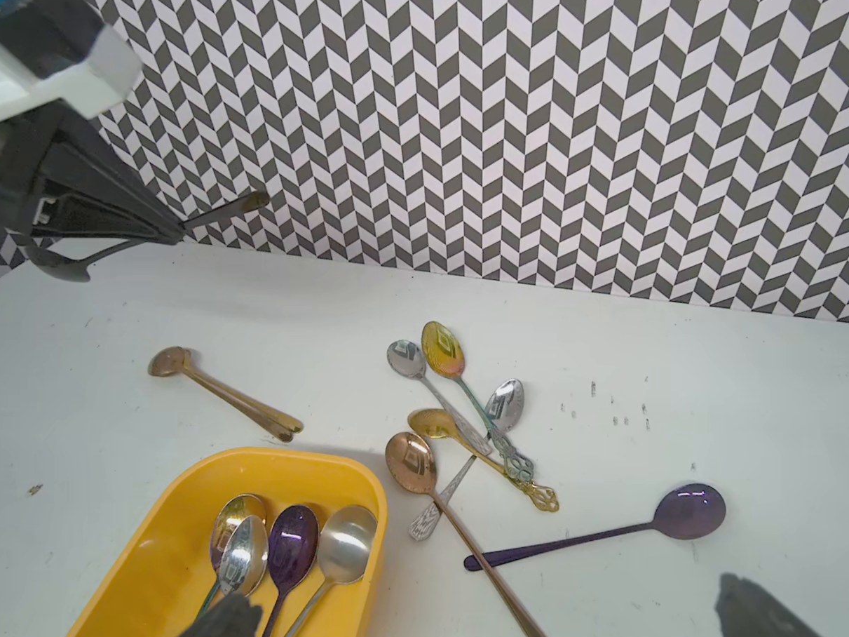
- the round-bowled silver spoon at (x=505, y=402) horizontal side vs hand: Right
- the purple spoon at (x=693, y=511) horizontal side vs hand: Right
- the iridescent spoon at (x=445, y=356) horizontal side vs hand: Left
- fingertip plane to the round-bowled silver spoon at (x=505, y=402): 12.9 inches
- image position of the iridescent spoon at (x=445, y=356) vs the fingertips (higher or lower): Higher
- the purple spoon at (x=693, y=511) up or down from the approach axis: Down
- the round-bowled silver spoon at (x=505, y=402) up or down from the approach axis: Down
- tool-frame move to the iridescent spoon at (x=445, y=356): Left 0.5 inches / down 6.2 inches / forward 14.9 inches
